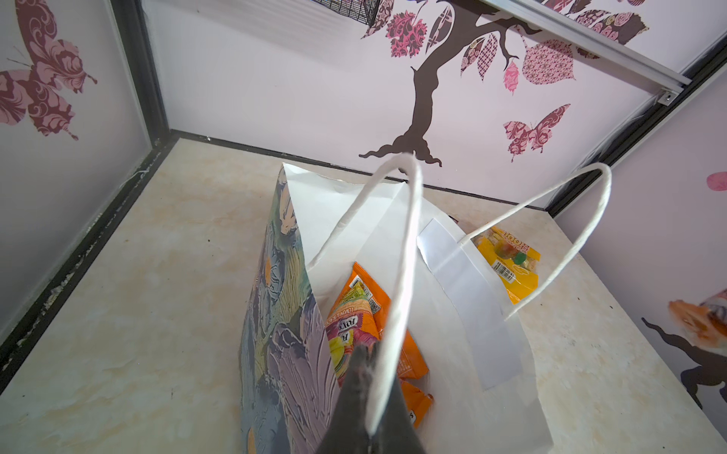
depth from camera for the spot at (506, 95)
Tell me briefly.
Estimated at 643 mm.
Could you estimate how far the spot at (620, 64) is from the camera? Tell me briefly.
Depth: 581 mm.
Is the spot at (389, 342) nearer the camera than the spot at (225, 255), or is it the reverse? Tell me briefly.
Going with the spot at (389, 342).
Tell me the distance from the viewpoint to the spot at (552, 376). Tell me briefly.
Looks like 457 mm.
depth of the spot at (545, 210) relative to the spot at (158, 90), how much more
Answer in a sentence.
The spot at (545, 210) is 425 mm farther back.
